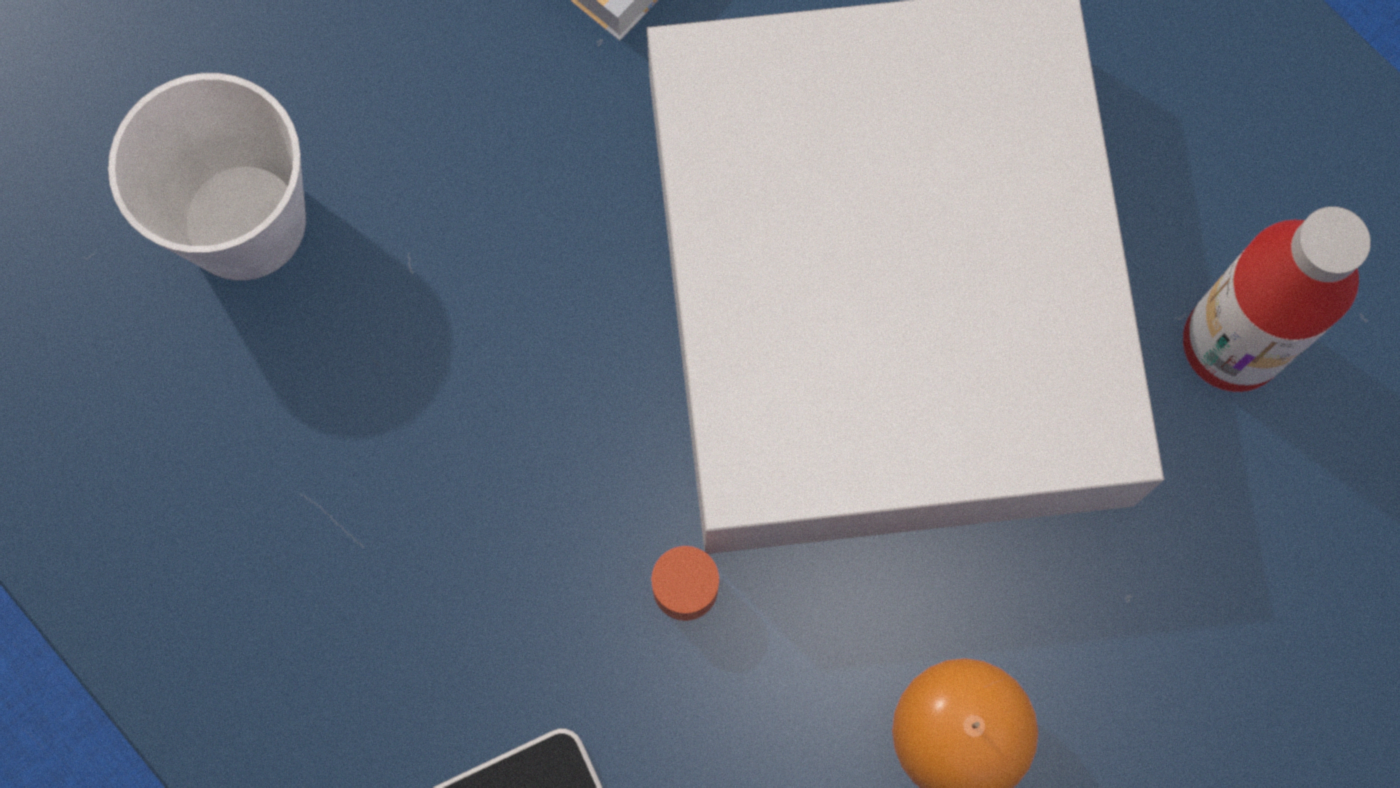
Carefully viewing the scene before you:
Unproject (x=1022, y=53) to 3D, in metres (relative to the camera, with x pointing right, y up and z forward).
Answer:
(0.159, 0.168, 0.967)

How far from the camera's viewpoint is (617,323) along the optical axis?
39.40 inches

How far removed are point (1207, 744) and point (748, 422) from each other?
27.4cm

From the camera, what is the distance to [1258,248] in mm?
885

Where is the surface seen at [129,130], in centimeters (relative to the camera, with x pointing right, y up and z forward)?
(-27.3, 12.6, 93.8)

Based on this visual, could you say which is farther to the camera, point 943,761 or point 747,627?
point 747,627

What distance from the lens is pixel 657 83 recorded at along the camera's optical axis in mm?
962

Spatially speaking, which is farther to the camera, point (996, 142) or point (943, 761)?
point (996, 142)

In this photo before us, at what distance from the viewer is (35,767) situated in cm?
179.3

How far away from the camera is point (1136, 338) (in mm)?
931

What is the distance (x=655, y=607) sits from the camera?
0.965 metres

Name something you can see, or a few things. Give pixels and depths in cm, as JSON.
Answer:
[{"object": "box", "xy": [897, 271], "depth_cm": 93.9}, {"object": "cap", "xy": [685, 583], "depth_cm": 93.9}]

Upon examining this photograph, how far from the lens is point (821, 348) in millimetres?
929

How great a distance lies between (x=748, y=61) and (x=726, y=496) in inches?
8.61

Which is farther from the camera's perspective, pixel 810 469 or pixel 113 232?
pixel 113 232

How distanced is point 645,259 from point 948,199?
162mm

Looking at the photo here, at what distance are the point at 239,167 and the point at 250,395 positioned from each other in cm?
12.2

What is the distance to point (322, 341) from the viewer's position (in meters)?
0.998
